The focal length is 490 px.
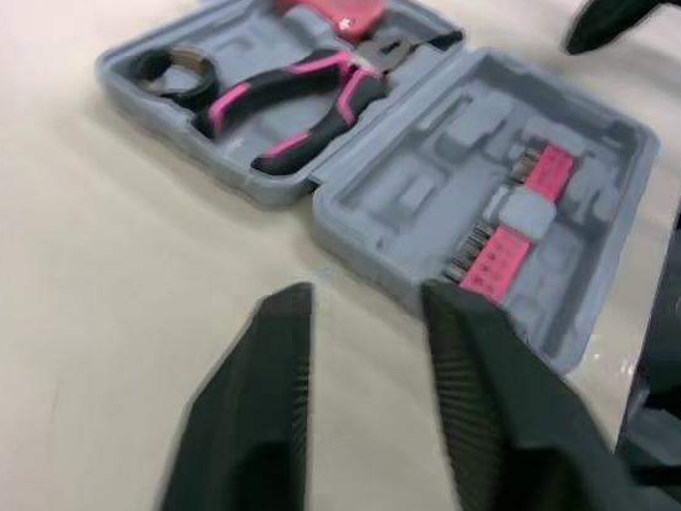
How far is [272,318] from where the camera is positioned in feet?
0.260

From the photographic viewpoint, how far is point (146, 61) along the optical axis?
23.6cm

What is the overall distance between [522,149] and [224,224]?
162mm

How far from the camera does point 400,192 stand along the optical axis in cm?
22.3

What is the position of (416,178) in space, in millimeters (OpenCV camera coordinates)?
(35, -36, 231)

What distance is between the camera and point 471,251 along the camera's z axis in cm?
21.0

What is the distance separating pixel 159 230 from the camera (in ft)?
0.647

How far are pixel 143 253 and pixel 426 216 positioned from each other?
0.119 metres

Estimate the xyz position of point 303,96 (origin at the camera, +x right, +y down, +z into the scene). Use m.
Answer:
(-0.019, -0.081, 0.252)

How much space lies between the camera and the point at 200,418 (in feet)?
0.210

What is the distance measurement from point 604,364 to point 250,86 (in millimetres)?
197

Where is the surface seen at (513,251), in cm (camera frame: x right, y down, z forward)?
(7.3, -0.1, 20.9)

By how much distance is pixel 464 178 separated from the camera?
0.239 metres

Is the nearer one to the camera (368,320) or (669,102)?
(368,320)

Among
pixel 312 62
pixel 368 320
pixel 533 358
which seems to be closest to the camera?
pixel 533 358

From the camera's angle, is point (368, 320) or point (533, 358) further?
point (368, 320)

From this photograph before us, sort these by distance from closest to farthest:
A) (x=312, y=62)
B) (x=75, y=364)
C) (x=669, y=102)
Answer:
(x=75, y=364), (x=312, y=62), (x=669, y=102)

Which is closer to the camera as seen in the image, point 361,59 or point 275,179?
point 275,179

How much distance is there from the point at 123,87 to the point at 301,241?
0.109 metres

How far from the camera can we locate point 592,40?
1.070ft

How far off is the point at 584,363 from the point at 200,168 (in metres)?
0.181

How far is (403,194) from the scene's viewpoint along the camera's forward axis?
22.3 centimetres

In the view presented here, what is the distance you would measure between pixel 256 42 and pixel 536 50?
0.202m
